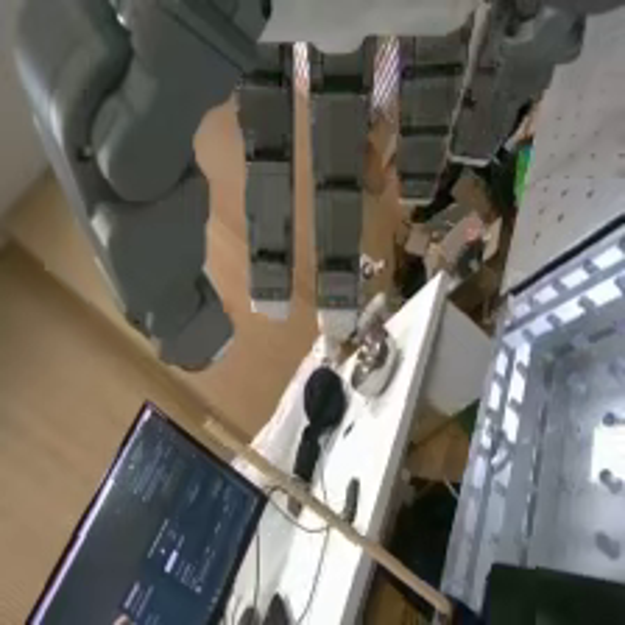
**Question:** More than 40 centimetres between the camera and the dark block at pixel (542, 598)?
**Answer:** No.

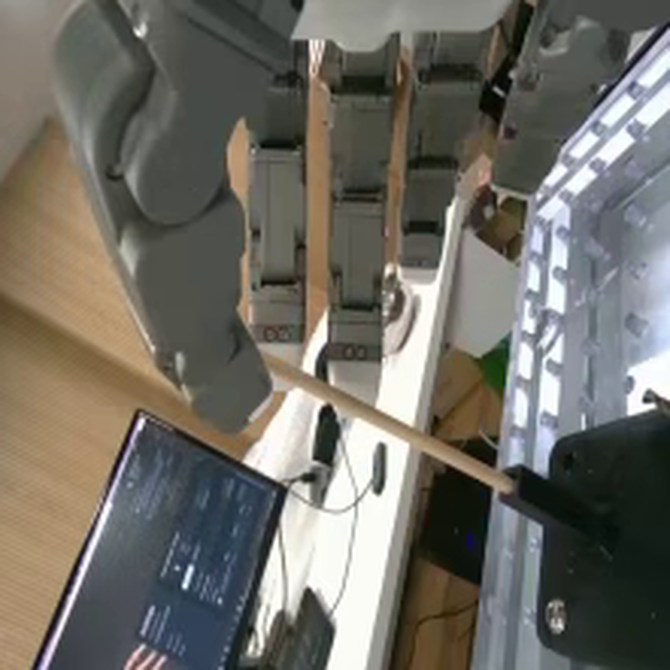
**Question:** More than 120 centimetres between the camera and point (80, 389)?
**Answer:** Yes.

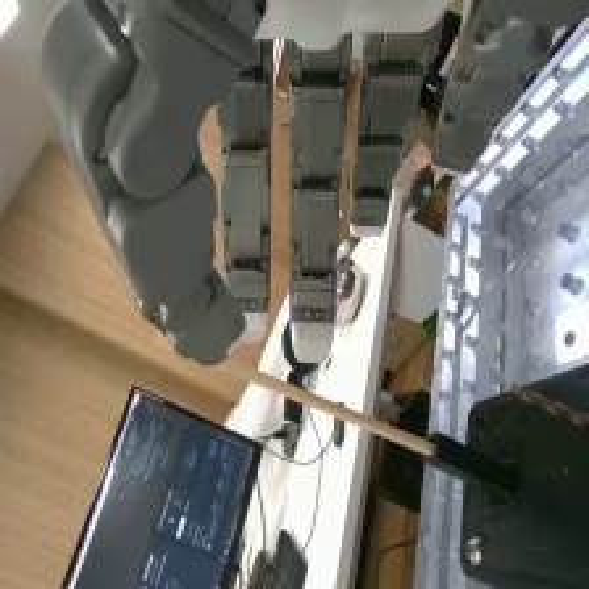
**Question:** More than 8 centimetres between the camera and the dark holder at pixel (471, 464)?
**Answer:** Yes.

